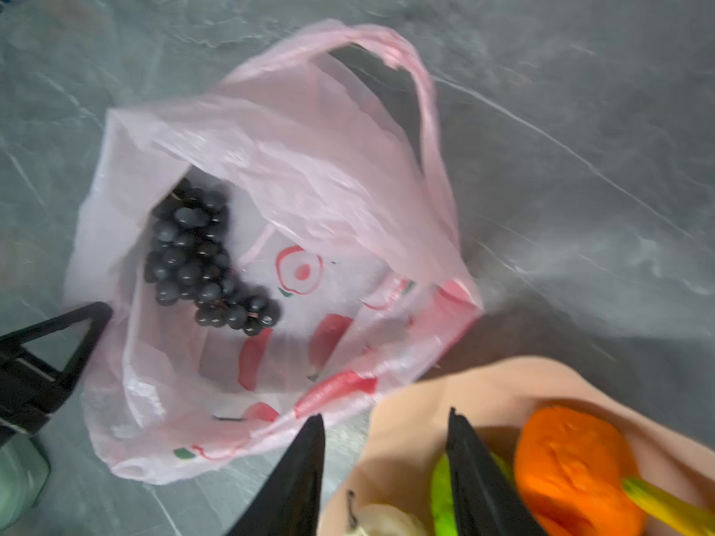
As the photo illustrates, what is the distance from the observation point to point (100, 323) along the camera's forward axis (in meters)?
0.29

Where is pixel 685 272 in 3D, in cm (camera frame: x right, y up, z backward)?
(23.0, -0.3, -19.1)

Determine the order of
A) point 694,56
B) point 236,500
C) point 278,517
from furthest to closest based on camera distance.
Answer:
point 236,500, point 694,56, point 278,517

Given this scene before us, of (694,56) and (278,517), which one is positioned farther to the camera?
(694,56)

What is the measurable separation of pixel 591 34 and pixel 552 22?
31mm

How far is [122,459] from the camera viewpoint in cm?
25.1

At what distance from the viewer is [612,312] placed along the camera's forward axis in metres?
0.21

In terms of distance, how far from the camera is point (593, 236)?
21.2 centimetres

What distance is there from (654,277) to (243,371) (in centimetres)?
35.8

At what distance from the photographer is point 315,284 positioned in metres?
0.29

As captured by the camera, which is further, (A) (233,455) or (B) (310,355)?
(B) (310,355)

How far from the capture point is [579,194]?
8.52 inches

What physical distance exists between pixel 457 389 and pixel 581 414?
72 millimetres

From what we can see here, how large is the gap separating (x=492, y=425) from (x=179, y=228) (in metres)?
0.31

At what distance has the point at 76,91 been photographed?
428 millimetres

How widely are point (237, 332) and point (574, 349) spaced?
302mm

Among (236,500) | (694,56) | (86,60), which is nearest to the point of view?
(694,56)

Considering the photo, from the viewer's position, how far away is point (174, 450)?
239 millimetres

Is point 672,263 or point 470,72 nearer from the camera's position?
point 672,263

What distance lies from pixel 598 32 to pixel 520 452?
0.29 meters

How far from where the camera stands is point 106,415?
0.28 meters

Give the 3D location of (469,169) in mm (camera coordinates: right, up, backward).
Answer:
(96, 78, -246)

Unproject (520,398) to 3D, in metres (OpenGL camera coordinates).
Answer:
(0.110, -0.082, -0.196)
